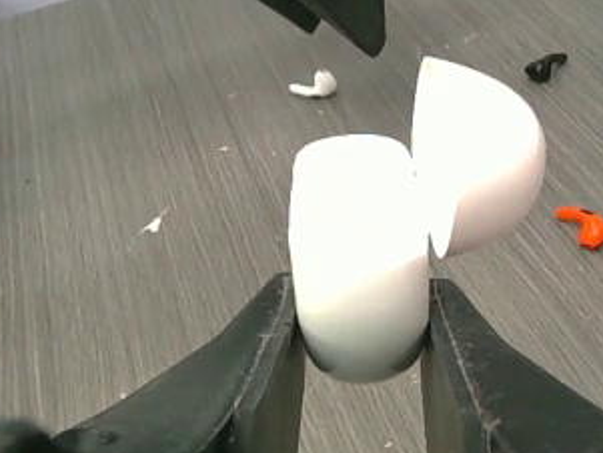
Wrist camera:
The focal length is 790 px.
**camera to the charging case at (363, 251) distance pls
In centimetres, please. Round it. Leave out the unit.**
11

**camera to the surface at (543, 281) distance pls
In centimetres, please. Round it. Leave out the unit.**
37

**camera to the surface at (443, 319) distance pls
In centimetres, please. Round it. Leave out the unit.**
12

**camera to the surface at (333, 327) distance pls
In centimetres, please. Round it. Leave out the unit.**
12

